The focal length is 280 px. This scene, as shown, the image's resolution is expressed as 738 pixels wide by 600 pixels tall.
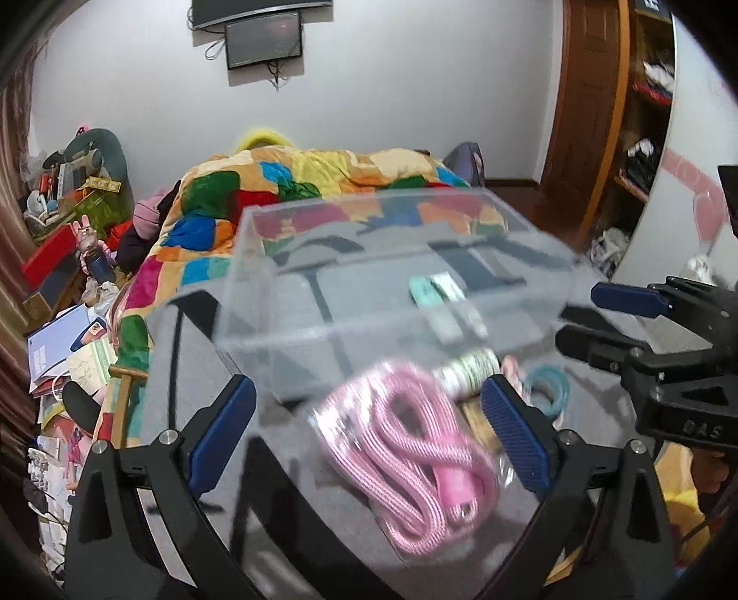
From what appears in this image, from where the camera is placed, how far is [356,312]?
247 millimetres

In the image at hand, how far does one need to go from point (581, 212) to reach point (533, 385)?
89.49 inches

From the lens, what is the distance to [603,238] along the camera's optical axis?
112.8 centimetres

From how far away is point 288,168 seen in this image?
0.727 m

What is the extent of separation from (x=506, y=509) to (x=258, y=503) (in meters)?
0.153

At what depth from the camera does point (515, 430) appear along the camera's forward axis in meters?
0.076

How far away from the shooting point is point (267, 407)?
0.591 feet

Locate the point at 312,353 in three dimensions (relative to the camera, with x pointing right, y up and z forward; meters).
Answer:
(-0.030, -0.030, 0.151)

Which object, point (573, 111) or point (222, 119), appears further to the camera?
point (573, 111)

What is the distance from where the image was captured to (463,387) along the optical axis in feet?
0.555

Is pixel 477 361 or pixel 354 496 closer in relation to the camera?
pixel 354 496

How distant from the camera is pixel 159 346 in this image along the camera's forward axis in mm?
212

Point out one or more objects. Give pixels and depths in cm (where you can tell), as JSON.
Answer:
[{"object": "white tube", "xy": [454, 295]}, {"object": "patchwork quilt", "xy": [286, 184], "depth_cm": 70.1}, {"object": "mint green tube", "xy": [426, 295], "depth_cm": 24.0}, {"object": "clear plastic box", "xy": [258, 295]}, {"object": "bagged pink rope", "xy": [415, 457]}, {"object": "wooden door", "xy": [586, 115]}]

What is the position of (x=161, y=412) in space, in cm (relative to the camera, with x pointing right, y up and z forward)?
(-16.2, -8.9, 16.4)

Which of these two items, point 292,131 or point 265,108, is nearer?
point 265,108

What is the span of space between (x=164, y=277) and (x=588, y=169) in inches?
97.39

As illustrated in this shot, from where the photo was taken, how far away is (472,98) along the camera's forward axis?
4.857ft

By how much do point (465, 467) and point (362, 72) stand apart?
1770 mm
